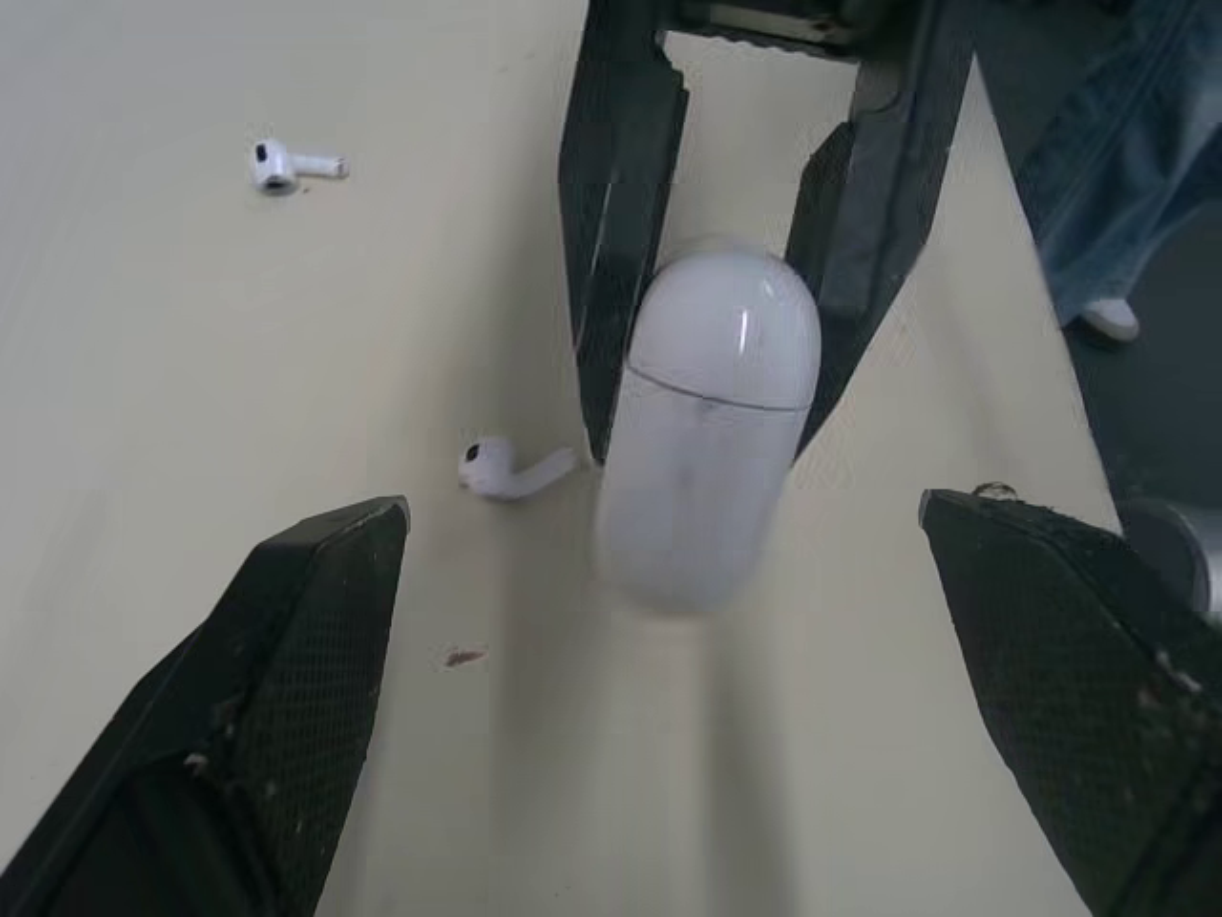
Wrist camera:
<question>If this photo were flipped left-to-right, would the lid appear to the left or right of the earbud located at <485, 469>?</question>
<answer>left</answer>
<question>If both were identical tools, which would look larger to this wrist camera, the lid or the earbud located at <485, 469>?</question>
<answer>the lid</answer>
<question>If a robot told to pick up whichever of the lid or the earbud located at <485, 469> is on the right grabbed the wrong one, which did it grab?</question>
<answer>the earbud</answer>
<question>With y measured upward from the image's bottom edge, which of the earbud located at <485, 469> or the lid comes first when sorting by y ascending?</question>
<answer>the earbud</answer>
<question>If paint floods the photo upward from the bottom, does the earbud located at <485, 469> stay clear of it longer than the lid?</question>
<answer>no</answer>
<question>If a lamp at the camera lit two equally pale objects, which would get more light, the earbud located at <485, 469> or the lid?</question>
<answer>the lid</answer>
